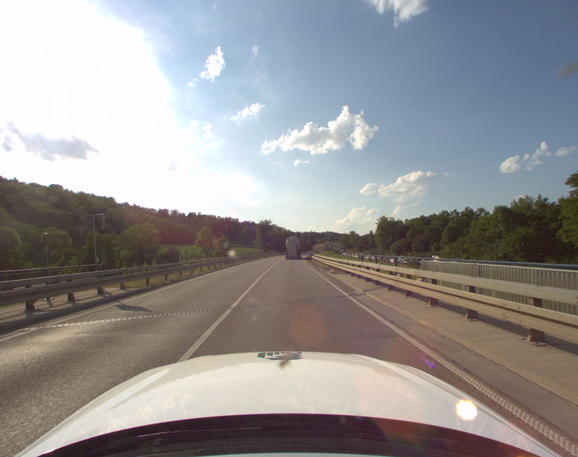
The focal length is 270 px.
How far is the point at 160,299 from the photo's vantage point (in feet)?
28.7

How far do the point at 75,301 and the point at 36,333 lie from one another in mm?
3311

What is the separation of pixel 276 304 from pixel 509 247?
7363 centimetres

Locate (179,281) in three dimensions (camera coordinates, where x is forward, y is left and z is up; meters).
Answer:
(13.70, 5.73, -2.76)

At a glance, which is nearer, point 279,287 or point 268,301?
point 268,301

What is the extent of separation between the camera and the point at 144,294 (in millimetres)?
9896

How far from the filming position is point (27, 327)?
534 cm

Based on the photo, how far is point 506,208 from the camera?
2412 inches

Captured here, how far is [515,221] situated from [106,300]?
73.5m

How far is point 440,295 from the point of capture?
593cm

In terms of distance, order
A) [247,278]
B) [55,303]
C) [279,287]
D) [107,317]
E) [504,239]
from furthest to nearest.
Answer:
[504,239]
[247,278]
[279,287]
[55,303]
[107,317]

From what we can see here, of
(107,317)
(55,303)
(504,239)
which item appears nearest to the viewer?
(107,317)

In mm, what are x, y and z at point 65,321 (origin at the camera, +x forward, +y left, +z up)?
(5878, 5174, -2115)

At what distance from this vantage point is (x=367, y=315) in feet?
21.1

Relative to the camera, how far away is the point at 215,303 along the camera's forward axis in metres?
7.80

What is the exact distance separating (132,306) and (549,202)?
7642 cm

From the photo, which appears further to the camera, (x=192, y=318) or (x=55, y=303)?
(x=55, y=303)

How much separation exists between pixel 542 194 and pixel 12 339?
80.3m

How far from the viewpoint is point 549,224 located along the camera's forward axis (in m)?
59.4

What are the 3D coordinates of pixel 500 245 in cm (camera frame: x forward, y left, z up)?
(6217, -4623, -392)

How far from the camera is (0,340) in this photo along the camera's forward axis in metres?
4.48

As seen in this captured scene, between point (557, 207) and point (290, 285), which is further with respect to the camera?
point (557, 207)

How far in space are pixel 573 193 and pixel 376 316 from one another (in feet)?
181
